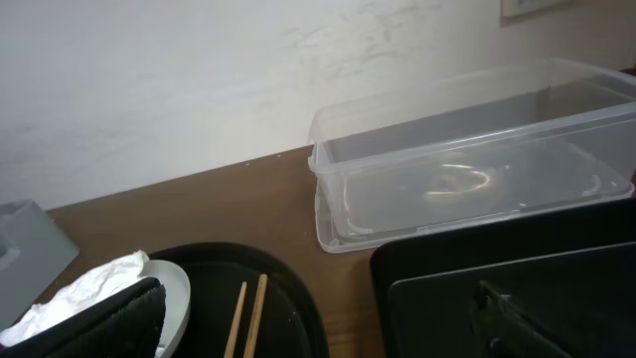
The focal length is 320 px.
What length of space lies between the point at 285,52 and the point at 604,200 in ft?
1.55

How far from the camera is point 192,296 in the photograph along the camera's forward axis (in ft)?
1.14

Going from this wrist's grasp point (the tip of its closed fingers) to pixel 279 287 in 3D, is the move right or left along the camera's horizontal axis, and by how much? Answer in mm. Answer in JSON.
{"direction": "left", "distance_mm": 35}

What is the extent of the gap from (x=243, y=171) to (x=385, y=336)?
429 mm

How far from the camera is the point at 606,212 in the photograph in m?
0.27

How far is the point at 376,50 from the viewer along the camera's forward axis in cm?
55.0

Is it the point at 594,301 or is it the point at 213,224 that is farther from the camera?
the point at 213,224

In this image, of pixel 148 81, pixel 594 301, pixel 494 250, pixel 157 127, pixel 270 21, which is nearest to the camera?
pixel 594 301

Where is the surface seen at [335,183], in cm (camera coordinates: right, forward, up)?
(2.0, 31.4, -0.6)

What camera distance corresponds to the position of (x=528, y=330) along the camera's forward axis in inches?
2.74

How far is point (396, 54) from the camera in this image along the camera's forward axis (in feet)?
1.81

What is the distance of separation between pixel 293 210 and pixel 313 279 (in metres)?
0.14

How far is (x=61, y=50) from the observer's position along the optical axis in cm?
53.5

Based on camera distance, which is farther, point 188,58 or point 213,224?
point 188,58

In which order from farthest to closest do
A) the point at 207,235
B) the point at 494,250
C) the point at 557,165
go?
the point at 207,235 → the point at 557,165 → the point at 494,250

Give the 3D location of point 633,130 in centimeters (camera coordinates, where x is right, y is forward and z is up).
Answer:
(27.6, 27.7, 4.1)

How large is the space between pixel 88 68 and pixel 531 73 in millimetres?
696

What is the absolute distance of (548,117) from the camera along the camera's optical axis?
446 mm

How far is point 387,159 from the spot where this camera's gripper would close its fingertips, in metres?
0.21

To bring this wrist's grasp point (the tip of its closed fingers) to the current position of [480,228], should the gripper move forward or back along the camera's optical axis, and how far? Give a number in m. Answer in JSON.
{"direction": "forward", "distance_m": 0.181}

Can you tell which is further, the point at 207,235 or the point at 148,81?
the point at 148,81

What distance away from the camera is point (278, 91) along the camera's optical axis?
579mm

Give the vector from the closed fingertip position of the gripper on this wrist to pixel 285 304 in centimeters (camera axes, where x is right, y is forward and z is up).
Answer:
(-2.7, 20.8, -8.5)

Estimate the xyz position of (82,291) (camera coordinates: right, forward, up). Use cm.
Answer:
(-21.8, 30.0, -10.7)

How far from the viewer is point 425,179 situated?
31.1 centimetres

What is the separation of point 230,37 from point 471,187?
43.8 cm

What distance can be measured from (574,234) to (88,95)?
72.1cm
